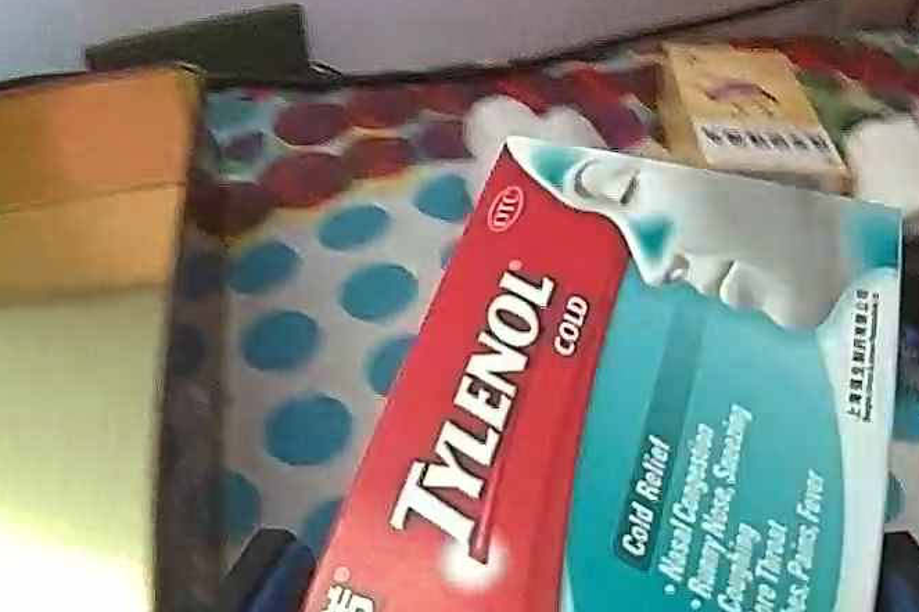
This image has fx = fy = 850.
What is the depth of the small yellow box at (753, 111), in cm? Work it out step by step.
True span: about 5.9 cm
Endpoints: (663, 95), (823, 124)
Span in the image = sqrt((823 - 663)^2 + (124 - 95)^2) = 163 px
Depth = focal length * true span / span in the image = 850 * 5.9 / 163 = 30.8 cm
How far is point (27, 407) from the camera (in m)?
0.206
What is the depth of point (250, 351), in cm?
23.5
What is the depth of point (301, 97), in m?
0.332
